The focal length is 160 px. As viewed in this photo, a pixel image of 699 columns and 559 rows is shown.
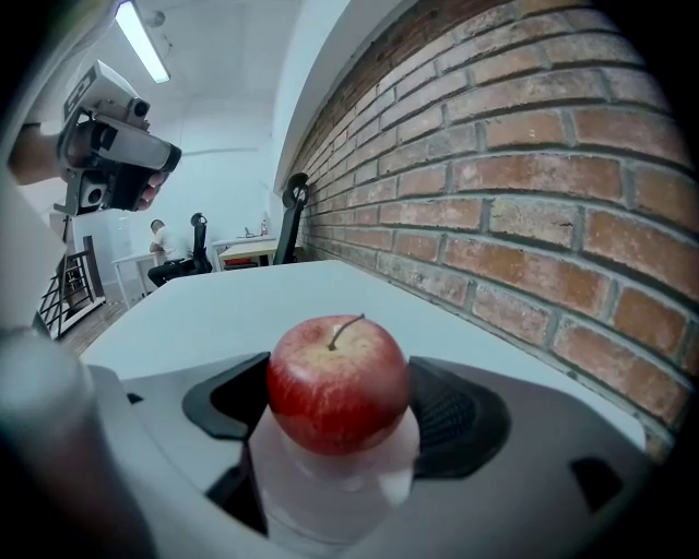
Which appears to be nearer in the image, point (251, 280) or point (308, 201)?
point (251, 280)

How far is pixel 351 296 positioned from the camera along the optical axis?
329 mm

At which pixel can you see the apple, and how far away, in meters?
(336, 380), 0.056 meters

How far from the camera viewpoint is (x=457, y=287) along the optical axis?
237 mm

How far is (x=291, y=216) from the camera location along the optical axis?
30.76 inches

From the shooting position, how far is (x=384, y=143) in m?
0.321

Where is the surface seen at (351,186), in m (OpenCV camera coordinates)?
(0.019, -0.303, 0.490)

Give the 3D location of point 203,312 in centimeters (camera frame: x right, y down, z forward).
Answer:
(-25.7, 6.0, 24.3)

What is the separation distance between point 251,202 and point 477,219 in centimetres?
266.4

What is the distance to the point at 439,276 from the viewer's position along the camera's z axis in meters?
0.265

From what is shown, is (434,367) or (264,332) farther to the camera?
(264,332)

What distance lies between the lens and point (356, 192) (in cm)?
46.9

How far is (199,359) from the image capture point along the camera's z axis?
0.477 ft

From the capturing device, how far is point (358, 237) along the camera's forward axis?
1.625ft

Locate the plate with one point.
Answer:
[327,485]

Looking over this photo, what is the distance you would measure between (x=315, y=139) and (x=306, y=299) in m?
0.906

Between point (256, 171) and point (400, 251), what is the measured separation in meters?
2.655

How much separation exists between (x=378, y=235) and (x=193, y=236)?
237.2cm

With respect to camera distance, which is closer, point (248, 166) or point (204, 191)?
point (204, 191)
